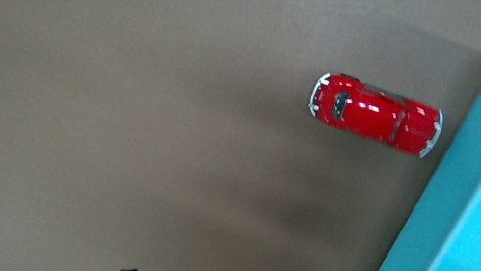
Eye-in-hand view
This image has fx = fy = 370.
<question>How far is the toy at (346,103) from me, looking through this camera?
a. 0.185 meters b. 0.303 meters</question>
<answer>b.</answer>
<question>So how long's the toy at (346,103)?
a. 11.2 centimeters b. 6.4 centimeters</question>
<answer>a.</answer>
